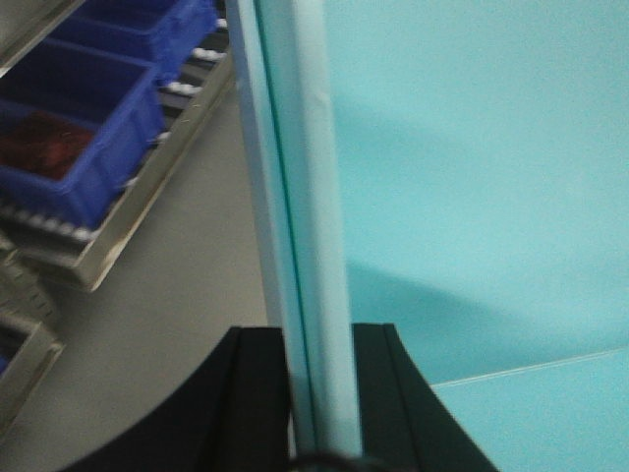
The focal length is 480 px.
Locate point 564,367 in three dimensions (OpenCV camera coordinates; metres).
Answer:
(0.128, 0.075, 0.240)

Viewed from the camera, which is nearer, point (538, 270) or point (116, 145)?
point (538, 270)

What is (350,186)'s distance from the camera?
20.5 centimetres

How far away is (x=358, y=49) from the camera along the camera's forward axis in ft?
0.569

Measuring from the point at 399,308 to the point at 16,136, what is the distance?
1100 millimetres

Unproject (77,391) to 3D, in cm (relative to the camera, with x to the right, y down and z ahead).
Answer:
(-54.3, 42.6, 117.4)

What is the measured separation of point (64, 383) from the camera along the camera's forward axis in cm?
118.1

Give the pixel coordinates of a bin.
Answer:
(472, 197)

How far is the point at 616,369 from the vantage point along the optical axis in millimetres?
239

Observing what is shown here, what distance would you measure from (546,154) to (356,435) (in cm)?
16.8

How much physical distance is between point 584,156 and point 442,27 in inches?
3.41

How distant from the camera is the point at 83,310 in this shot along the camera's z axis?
4.188 feet

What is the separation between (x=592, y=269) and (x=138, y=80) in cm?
108.8

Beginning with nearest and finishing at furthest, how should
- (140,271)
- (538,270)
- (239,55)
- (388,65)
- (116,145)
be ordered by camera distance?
(239,55), (388,65), (538,270), (116,145), (140,271)

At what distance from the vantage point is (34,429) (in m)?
1.125

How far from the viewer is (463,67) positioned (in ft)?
0.601

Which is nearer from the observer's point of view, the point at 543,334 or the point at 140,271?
the point at 543,334

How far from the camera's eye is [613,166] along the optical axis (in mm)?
208
